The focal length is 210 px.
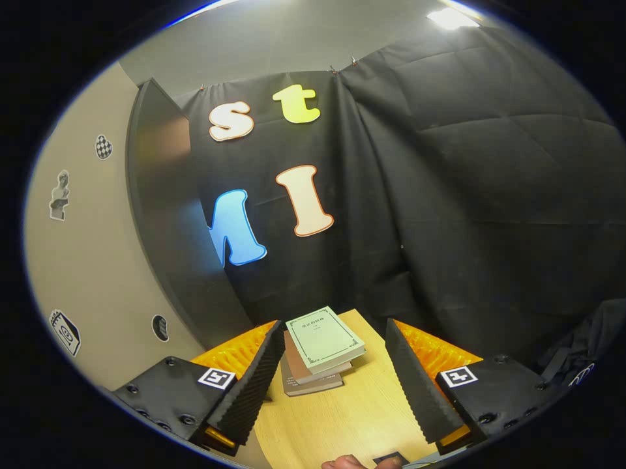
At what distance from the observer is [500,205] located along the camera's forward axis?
361mm

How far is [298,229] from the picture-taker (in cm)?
67.2

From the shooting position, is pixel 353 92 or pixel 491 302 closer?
pixel 491 302

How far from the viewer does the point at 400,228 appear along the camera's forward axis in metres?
0.637

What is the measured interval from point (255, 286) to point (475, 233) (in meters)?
0.660

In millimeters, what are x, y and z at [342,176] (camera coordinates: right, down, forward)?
(104, -240, 720)

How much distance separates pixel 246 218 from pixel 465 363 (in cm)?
60.6

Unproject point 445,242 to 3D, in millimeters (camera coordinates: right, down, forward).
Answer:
(377, 25, 511)

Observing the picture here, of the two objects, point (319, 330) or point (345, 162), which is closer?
point (319, 330)

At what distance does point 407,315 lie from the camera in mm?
652

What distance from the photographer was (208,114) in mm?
554

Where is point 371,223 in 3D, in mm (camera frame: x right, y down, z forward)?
(200, -45, 694)

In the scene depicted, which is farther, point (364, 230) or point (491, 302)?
point (364, 230)

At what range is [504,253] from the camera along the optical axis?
0.369 m

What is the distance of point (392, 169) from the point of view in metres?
0.604

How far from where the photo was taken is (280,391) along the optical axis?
1.190 ft

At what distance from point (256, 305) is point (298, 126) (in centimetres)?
73.1

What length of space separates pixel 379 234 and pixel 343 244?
13.1 centimetres

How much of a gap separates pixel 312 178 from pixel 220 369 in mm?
684

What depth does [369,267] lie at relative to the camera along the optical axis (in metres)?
0.689

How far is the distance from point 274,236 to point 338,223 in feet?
0.748
